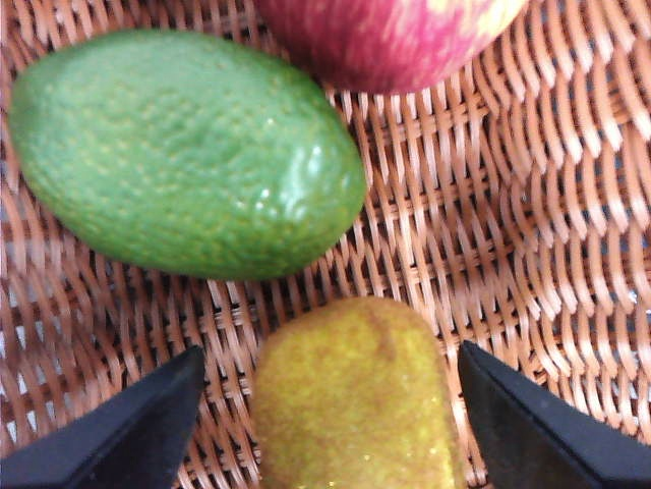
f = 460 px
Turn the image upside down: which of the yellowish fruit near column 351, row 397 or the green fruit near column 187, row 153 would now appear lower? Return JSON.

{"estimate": "the green fruit"}

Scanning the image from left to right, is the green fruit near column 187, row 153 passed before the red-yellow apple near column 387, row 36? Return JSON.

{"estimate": "yes"}

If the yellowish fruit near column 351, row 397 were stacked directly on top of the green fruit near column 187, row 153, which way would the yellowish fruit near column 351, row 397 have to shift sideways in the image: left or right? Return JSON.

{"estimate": "left"}

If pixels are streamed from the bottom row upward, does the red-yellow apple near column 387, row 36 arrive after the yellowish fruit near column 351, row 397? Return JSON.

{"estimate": "yes"}

